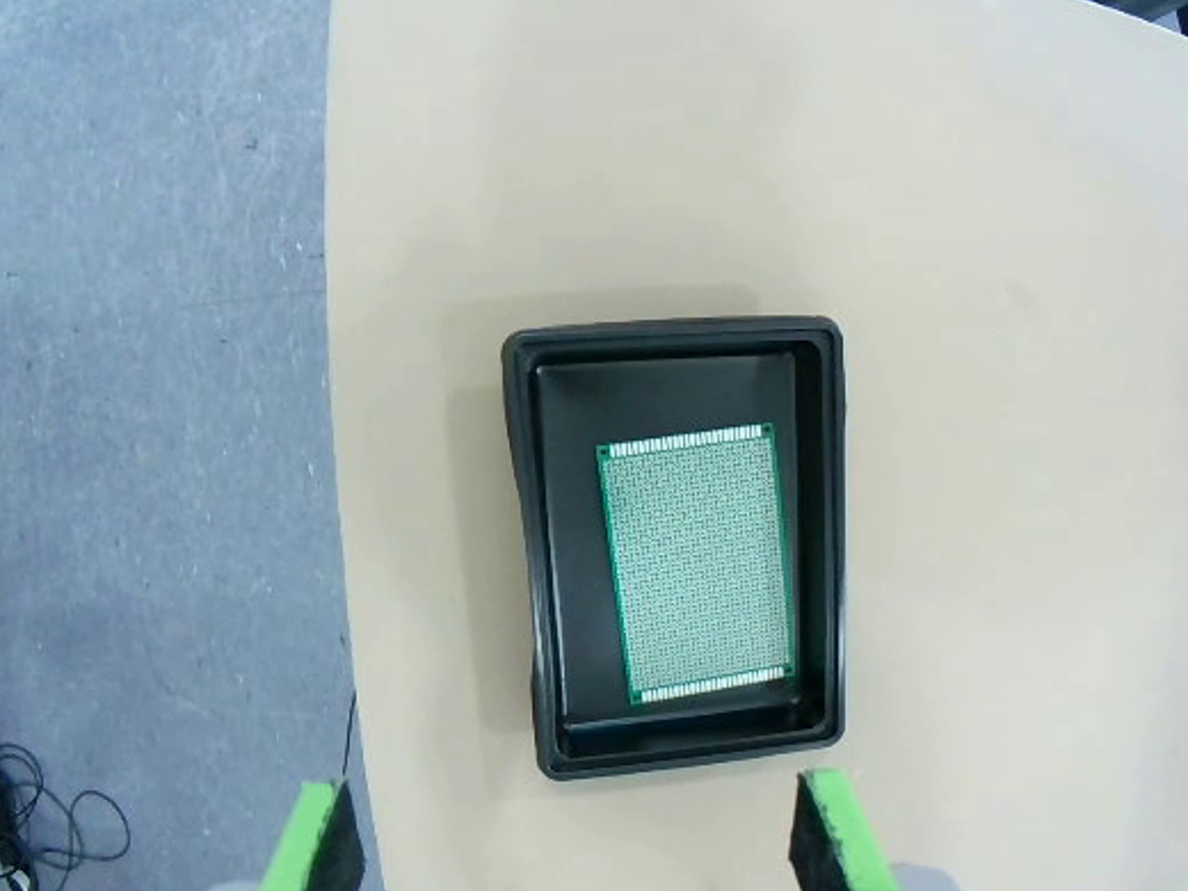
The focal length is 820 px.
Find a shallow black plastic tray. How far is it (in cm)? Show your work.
Location: (588, 389)
Opposite edges: (669, 320), (698, 762)
Apparent size = √((698 - 669)² + (762 - 320)²) = 443 px
Real size ≈ 18.9 cm
Depth = focal length × real size / apparent size = 820 × 18.9 / 443 = 35.0 cm
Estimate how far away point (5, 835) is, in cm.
119.7
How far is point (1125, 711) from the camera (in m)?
0.410
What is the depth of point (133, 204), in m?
1.080
